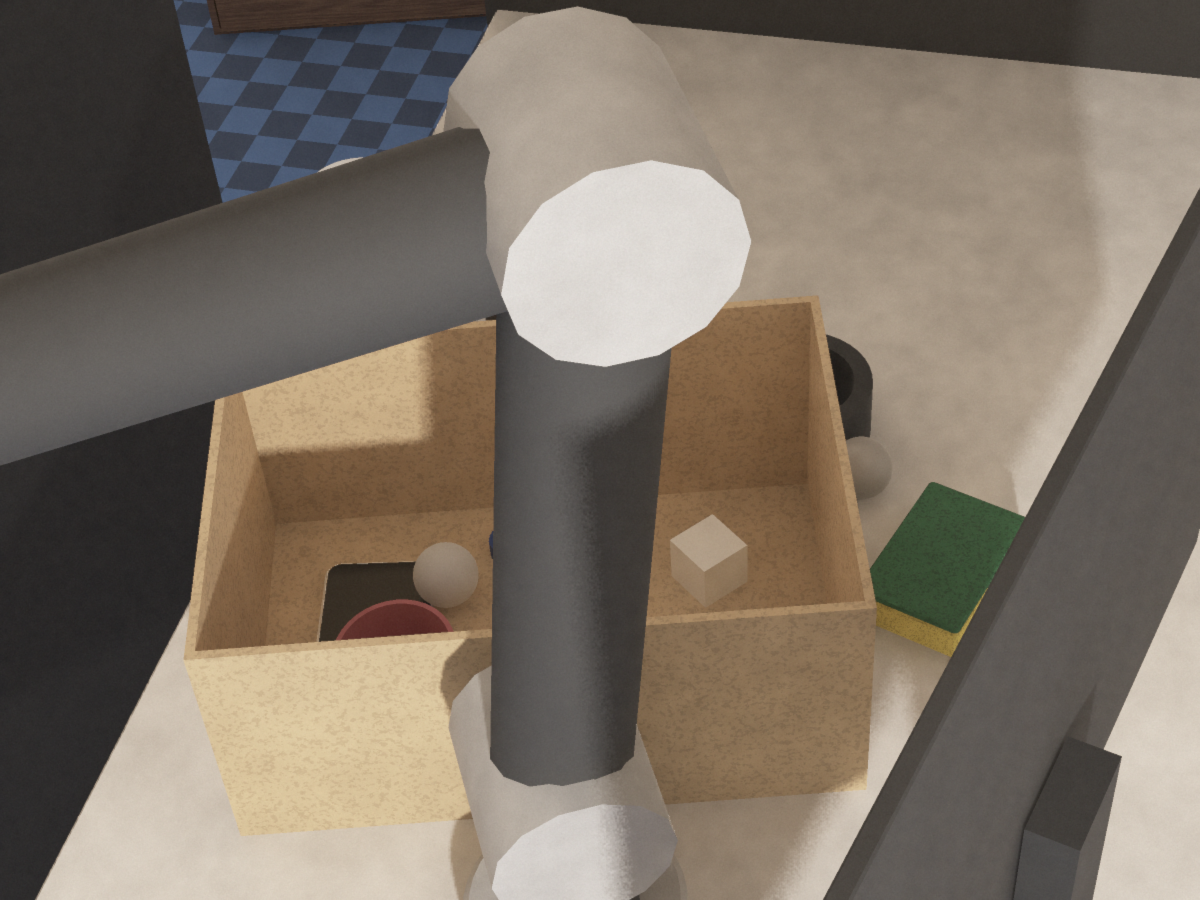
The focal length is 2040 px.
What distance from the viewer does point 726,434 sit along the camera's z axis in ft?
4.507

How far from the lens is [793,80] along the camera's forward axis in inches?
68.85

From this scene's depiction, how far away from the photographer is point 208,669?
112.4cm

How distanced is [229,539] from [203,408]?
3.124 feet

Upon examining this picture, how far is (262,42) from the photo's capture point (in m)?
2.978

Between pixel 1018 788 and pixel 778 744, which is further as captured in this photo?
pixel 778 744

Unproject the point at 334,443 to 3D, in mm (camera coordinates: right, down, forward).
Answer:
(-177, -4, 1362)

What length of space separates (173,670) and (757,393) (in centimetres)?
42.3

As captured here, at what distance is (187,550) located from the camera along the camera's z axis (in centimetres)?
218.2

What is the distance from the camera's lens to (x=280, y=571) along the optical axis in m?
1.384

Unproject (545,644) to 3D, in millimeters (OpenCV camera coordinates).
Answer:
(-25, 90, 945)

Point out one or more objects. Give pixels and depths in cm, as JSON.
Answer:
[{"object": "cube", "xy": [709, 560], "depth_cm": 132.0}, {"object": "sponge", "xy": [940, 566], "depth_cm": 131.5}]

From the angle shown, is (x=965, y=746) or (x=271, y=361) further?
(x=271, y=361)

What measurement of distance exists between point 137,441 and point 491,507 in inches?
28.58

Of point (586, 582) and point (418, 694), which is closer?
point (586, 582)

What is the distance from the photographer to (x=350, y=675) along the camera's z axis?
1.134 meters

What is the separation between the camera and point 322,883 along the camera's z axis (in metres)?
1.211

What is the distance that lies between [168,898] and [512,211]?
61.9cm
